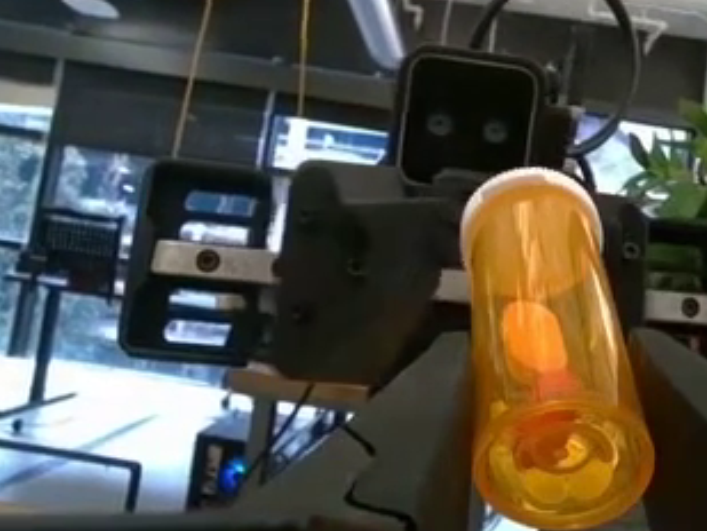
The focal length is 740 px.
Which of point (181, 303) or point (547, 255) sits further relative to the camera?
point (181, 303)

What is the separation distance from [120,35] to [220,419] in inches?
111.61

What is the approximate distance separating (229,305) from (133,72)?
4801mm

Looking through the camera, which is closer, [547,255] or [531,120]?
[547,255]

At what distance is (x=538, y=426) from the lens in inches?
3.41

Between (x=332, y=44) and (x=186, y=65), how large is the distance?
89.1cm

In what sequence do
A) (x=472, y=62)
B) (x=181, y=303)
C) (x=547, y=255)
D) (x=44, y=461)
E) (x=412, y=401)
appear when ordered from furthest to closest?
(x=44, y=461)
(x=472, y=62)
(x=181, y=303)
(x=547, y=255)
(x=412, y=401)

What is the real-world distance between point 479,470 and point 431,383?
0.013 meters

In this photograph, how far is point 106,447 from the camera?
3678 mm

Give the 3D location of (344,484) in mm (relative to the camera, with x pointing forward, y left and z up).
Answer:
(65, 0, -19)

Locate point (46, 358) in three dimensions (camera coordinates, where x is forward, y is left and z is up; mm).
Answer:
(4293, 1604, -489)

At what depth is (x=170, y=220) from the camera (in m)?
0.226

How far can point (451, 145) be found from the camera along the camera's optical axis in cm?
24.8

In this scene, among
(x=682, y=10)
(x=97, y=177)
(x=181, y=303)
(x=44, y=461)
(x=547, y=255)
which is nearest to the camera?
(x=547, y=255)

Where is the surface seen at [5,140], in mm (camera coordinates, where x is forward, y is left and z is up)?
(4730, 2016, 744)

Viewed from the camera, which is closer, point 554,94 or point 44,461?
point 554,94

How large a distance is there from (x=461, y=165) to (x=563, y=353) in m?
0.164

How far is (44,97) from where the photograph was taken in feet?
15.532

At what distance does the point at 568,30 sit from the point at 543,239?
419.8cm

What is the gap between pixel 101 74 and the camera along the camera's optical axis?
471.7 cm

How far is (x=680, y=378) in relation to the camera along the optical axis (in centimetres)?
8.3

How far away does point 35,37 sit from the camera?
187.02 inches

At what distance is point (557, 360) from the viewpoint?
9.2 centimetres
